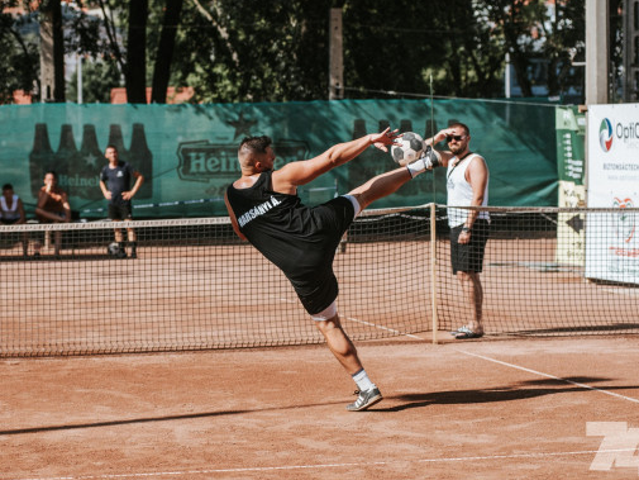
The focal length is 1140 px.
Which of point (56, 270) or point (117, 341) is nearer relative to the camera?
point (117, 341)

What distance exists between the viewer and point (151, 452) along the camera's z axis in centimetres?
657

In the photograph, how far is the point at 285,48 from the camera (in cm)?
2703

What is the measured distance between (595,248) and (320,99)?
1203cm

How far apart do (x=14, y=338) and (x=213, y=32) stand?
21.3 meters

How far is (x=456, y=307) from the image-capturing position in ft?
42.6

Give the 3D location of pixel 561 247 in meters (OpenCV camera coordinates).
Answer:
(3.39, 0.11, 16.08)

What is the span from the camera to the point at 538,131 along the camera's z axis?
68.5 feet

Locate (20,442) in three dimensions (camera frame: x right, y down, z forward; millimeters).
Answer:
(-1800, 1220, 6840)

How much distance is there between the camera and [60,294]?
14.2m

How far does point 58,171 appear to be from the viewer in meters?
20.1

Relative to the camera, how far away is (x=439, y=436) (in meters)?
6.91

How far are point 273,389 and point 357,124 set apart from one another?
12530mm

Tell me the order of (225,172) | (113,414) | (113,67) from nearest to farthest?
(113,414) → (225,172) → (113,67)

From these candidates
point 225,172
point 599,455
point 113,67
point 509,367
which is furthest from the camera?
point 113,67

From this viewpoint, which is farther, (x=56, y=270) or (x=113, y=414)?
(x=56, y=270)

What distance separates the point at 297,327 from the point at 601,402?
14.6ft

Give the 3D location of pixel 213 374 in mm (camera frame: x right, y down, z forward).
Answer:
(-845, 1067, 9062)

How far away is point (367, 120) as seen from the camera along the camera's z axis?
20492mm

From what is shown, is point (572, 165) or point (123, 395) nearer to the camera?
point (123, 395)

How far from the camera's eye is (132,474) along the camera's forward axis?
610 centimetres

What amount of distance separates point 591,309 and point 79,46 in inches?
787

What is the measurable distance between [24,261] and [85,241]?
1.85 metres
